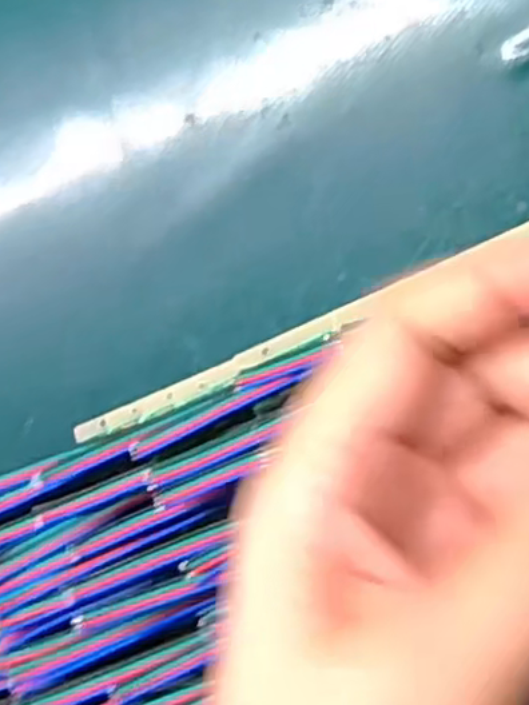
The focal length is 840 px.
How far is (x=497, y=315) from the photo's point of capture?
161mm

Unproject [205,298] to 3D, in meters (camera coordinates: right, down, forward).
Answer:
(-0.018, -0.019, 0.279)

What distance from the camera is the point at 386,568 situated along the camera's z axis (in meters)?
0.16

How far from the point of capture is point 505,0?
0.808 feet

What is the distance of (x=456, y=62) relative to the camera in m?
0.25

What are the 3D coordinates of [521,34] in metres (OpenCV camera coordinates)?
(0.081, -0.101, 0.244)

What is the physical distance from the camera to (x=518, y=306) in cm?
15.9

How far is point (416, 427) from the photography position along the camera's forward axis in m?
0.17

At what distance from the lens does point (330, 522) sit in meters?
0.16

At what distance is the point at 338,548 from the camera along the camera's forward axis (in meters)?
0.16

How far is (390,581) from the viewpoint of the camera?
0.516 ft
